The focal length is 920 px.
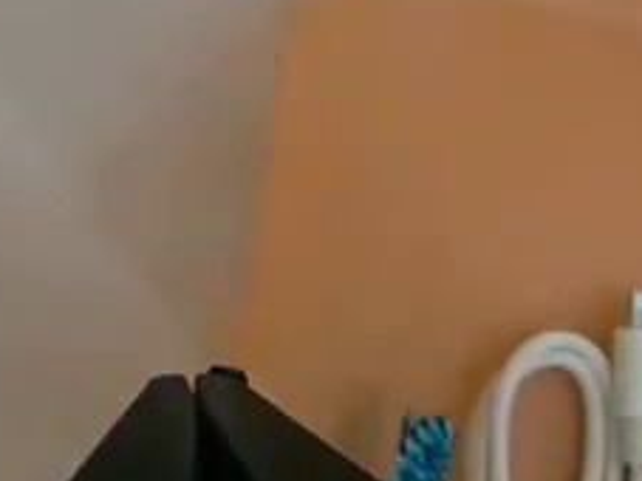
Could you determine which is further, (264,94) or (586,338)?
(586,338)

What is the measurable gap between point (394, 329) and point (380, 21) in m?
0.054

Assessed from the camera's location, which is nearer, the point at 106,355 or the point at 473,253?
the point at 106,355

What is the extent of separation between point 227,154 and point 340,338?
1.48 inches

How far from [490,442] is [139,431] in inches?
4.00

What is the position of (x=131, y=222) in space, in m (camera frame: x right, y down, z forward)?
(-0.031, -0.003, 0.150)

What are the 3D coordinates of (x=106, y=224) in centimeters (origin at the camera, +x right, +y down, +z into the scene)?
(-3.5, -0.3, 14.9)

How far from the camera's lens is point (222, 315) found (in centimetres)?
15.7

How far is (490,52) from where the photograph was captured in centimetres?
17.4

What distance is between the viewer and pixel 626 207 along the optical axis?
18.6 cm

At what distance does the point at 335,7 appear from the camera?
0.535 feet

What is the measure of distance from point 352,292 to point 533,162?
41 millimetres

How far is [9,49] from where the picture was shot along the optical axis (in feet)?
0.465

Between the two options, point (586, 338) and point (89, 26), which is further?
point (586, 338)

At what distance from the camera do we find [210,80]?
0.508ft

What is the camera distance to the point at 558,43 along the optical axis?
0.179 meters

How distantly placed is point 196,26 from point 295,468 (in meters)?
0.094

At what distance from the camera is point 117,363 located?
150 millimetres

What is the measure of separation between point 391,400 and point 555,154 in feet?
0.175

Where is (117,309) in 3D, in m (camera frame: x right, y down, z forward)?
(-0.034, 0.012, 0.150)

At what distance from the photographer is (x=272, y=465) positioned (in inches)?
3.15
